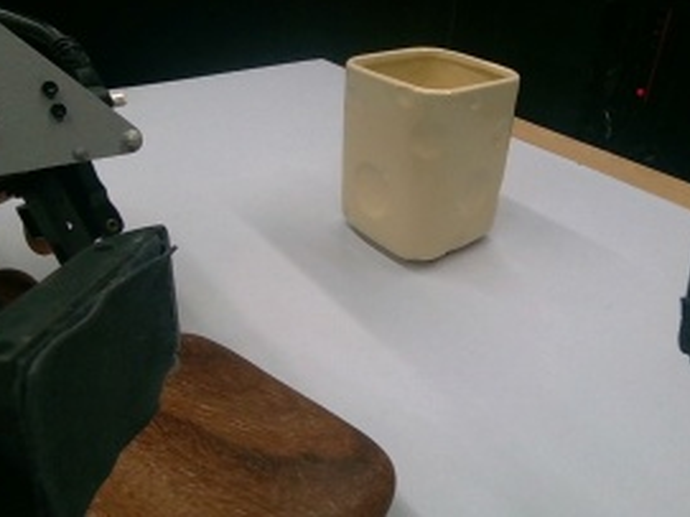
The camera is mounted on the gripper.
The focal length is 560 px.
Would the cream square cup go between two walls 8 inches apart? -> yes
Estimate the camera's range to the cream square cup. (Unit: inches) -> 11.0 inches.
